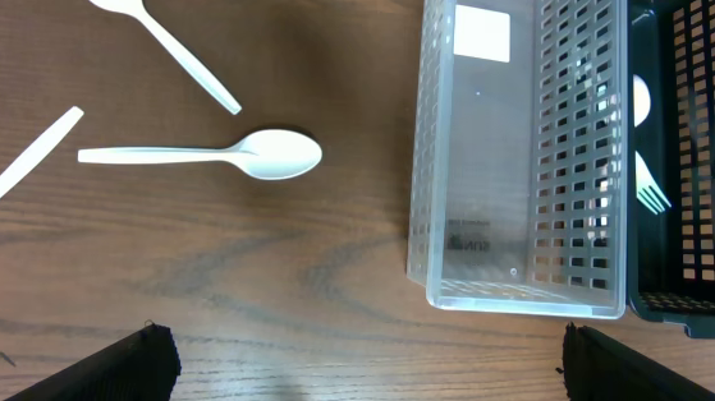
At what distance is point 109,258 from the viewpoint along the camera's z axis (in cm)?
28.6

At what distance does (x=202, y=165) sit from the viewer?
0.303 meters

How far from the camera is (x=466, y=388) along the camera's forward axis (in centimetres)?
31.9

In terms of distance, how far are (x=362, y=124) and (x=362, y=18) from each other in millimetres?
89

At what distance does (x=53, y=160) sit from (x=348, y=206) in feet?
0.680

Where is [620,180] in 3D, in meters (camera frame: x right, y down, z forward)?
(0.166, -0.013, 0.257)

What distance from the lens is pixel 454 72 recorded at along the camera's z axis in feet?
1.137

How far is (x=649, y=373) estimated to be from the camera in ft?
0.217

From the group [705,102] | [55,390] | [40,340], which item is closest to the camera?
[55,390]

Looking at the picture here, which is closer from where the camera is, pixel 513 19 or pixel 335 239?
pixel 335 239

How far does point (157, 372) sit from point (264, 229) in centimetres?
21.7

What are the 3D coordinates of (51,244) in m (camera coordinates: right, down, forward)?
(-0.206, 0.030, 0.281)

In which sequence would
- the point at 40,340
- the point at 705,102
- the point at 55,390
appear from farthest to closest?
1. the point at 705,102
2. the point at 40,340
3. the point at 55,390

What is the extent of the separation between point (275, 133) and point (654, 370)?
27.4cm

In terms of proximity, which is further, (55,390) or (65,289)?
(65,289)

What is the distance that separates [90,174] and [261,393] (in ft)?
0.639

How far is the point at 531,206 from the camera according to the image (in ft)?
1.120

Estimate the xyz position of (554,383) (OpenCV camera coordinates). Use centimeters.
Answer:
(16.1, 15.0, 33.2)

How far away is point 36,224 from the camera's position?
0.919ft

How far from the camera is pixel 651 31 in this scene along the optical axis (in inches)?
15.03

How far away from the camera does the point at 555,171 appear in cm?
31.9

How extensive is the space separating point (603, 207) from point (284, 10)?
0.274m

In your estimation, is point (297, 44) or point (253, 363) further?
point (297, 44)
